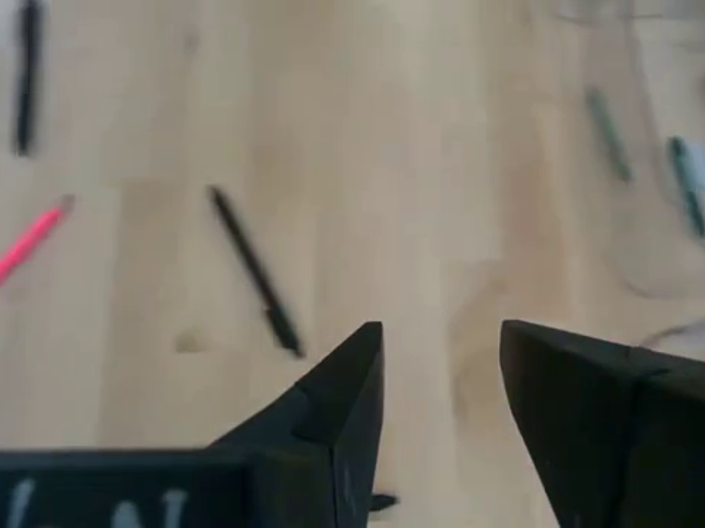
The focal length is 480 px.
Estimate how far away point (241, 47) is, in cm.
39.5
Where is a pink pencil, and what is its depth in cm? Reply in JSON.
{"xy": [0, 270], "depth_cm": 32.9}
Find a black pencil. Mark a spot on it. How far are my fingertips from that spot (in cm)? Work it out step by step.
Where the fingertips would meet: pixel (451, 343), depth ~ 10.9 cm
Black pencil: pixel (281, 327), depth ~ 33.4 cm
Forward = object depth - fingertip depth = 33.4 - 10.9 = 22.5 cm
Right of the fingertips ~ -9.7 cm
Down from the fingertips ~ 2.7 cm
Distance = sqrt(forward**2 + right**2 + down**2) = sqrt(22.5**2 + (-9.7)**2 + 2.7**2) = 24.7 cm
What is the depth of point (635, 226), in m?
0.377
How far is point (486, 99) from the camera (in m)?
0.399
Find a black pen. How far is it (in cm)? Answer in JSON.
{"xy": [30, 68], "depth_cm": 37.4}
